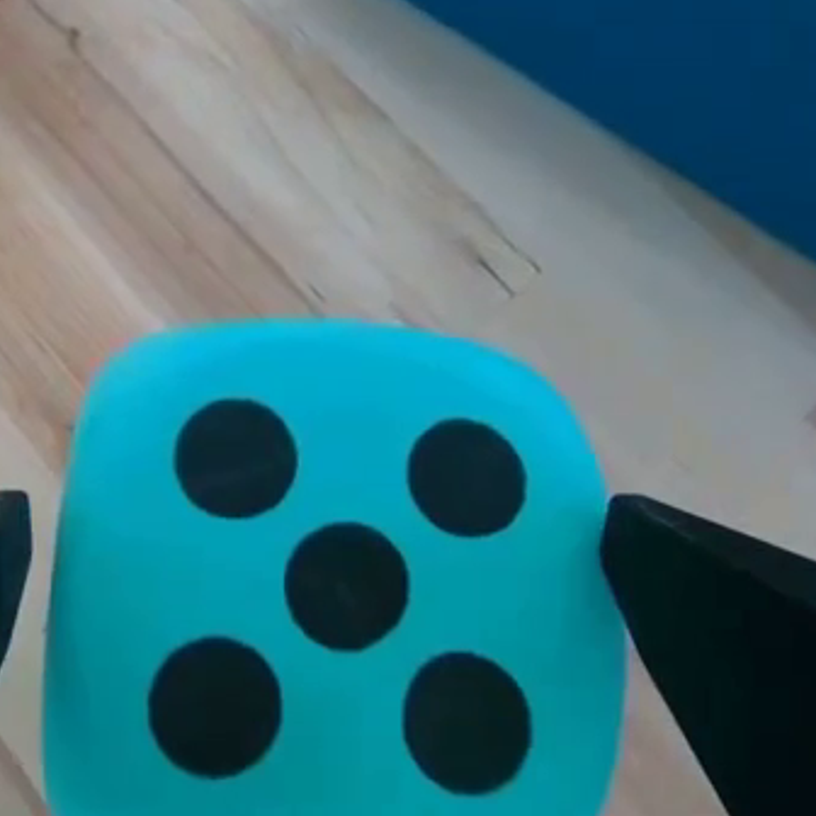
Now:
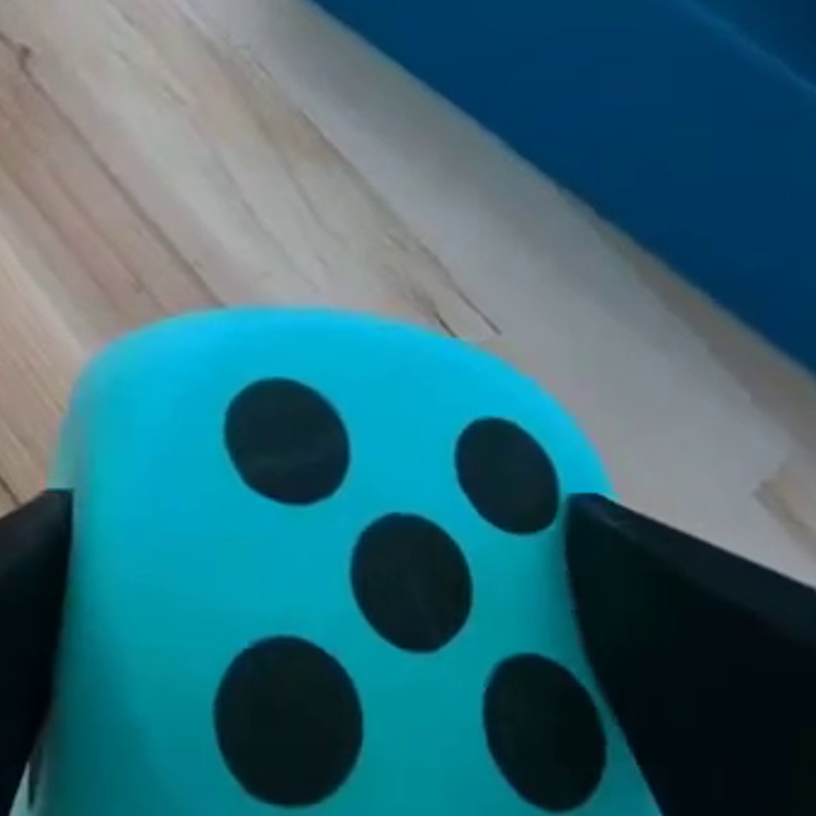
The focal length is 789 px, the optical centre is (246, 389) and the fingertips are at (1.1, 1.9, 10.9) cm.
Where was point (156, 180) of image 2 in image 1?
[203, 145]
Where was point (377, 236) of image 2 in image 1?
[417, 185]
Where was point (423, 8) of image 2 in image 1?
out of view
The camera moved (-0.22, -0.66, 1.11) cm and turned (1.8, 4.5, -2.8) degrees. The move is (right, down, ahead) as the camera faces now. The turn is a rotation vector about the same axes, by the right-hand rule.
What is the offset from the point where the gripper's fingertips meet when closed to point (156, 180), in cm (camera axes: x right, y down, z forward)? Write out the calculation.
In image 1: (203, 145)
Lens distortion: small
Without the rotation = (203, 145) rotated by (-1.8, -4.5, 2.8) degrees = (153, 167)
Disparity in y = 167 - 180 = -13 px
Pixels from centre = 167 - 389 = -222 px
Depth = (focal length · move down - pixels from centre · move ahead) / disparity = (789 · (-0.66) - (-222) · 1.11) / (-13) = (-520.74 - (-246.42)) / (-13) = -274.32 / (-13) = 21.1 cm
Right of the camera = (x - centre x) · depth / focal length = (156 - 246) · 21.1 / 789 = -2.4 cm
Down from the camera = (y - centre y) · depth / focal length = (180 - 389) · 21.1 / 789 = -5.6 cm
Offset = (right, down, depth) - fingertips = (-2.4, -5.6, 21.1) - (1.1, 1.9, 10.9) = (-3.5, -7.5, 10.2) cm
Would closing now pinch that exact spot? no
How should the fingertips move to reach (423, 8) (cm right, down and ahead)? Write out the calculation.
In image 1: out of view, so can't triangulate
Depth by eye ≈ 20.1 cm
Right of the camera = (x - centre x) · depth / focal length = (423 - 246) · 20.1 / 789 = 4.5 cm
Down from the camera = (y - centre y) · depth / focal length = (8 - 389) · 20.1 / 789 = -9.7 cm
Offset = (right, down, depth) - fingertips = (4.5, -9.7, 20.1) - (1.1, 1.9, 10.9) = (3.4, -11.6, 9.2) cm
Would closing now pinch that exact spot? no
